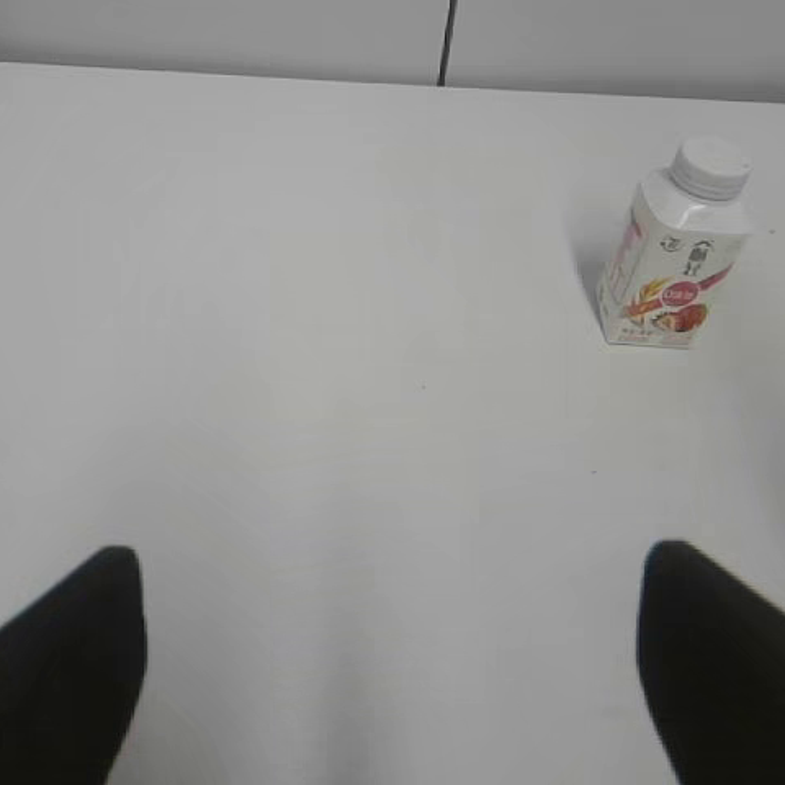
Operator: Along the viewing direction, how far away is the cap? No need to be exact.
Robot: approximately 0.43 m
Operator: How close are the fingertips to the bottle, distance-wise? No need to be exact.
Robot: approximately 0.38 m
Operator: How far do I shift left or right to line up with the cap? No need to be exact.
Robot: 0.17 m right
